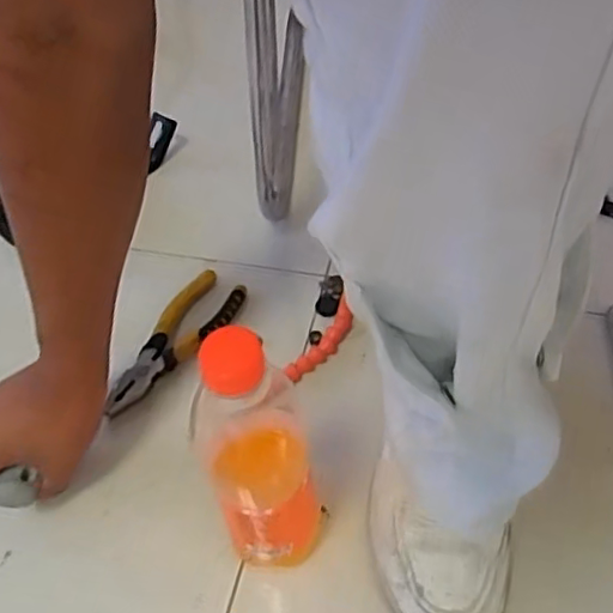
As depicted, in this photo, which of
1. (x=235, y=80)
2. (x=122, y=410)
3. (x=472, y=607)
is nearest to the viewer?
(x=472, y=607)

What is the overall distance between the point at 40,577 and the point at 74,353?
167 mm

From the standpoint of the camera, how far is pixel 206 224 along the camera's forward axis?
0.85 m

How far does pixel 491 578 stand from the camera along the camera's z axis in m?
0.46

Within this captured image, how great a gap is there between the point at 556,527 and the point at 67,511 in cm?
36.5

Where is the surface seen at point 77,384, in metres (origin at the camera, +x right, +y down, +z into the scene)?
(-0.151, 0.050, 0.497)

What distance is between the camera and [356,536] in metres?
0.52

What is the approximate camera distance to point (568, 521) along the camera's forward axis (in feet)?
1.67

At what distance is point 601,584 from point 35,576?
40.1 centimetres

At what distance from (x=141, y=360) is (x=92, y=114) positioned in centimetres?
29.9

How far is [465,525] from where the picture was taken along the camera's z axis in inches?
17.95

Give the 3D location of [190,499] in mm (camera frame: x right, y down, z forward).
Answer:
(-82, 142, 548)

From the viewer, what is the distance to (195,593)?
0.51 meters

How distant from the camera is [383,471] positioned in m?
0.52

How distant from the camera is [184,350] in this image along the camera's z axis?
627 millimetres

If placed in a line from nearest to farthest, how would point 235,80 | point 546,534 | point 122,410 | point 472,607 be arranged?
point 472,607 → point 546,534 → point 122,410 → point 235,80

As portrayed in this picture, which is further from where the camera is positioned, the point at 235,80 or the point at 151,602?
the point at 235,80

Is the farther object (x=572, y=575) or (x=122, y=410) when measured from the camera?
(x=122, y=410)

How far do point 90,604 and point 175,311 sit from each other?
9.57 inches

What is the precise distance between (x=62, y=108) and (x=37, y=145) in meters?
0.02

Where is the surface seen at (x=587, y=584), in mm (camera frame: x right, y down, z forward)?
(203, 199, 489)

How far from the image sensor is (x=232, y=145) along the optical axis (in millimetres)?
855
